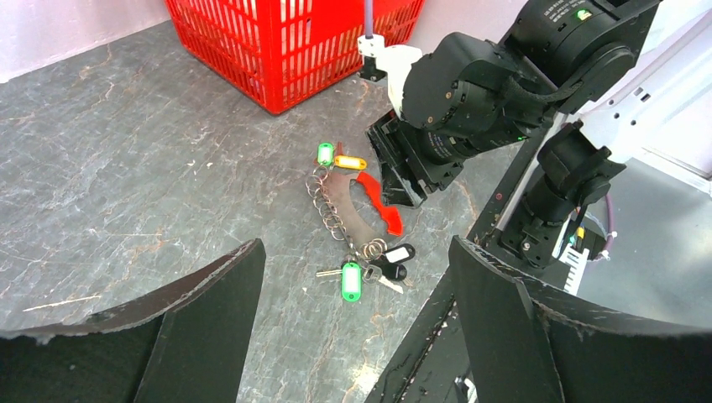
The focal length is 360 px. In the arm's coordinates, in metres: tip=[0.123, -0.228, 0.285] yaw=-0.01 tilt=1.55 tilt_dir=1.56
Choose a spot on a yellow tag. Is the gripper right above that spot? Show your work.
Yellow tag: pixel (357, 163)
Where the gripper would land: (322, 389)
Offset right in the picture ≈ 0.032 m
Offset up in the picture ≈ 0.298 m
Picture right, in the arm's axes = (cos(yaw), sin(yaw)) = (cos(-0.01), sin(-0.01)) = (1.000, -0.010)
Picture up, in the arm's axes = (-sin(yaw), cos(yaw)) = (0.010, 1.000)
Move = offset right × picture right + offset up × picture up = 0.032 × (1.000, -0.010) + 0.298 × (0.010, 1.000) = (0.035, 0.298) m
New position = tip + move = (0.123, -0.228) + (0.035, 0.298) = (0.158, 0.070) m
Distance to move = √(0.035² + 0.298²) = 0.300 m
Lined up (within 0.02 m)? 0.300 ≥ 0.02, so no
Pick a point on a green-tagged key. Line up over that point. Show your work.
Green-tagged key: pixel (349, 269)
Where the gripper would land: (322, 389)
Offset right in the picture ≈ 0.025 m
Offset up in the picture ≈ 0.132 m
Picture right, in the arm's axes = (cos(yaw), sin(yaw)) = (cos(-0.01), sin(-0.01)) = (1.000, -0.010)
Picture up, in the arm's axes = (-sin(yaw), cos(yaw)) = (0.010, 1.000)
Move = offset right × picture right + offset up × picture up = 0.025 × (1.000, -0.010) + 0.132 × (0.010, 1.000) = (0.026, 0.132) m
New position = tip + move = (0.123, -0.228) + (0.026, 0.132) = (0.149, -0.096) m
Distance to move = √(0.026² + 0.132²) = 0.135 m
Lined up before the move (within 0.02 m)? 0.135 ≥ 0.02, so no
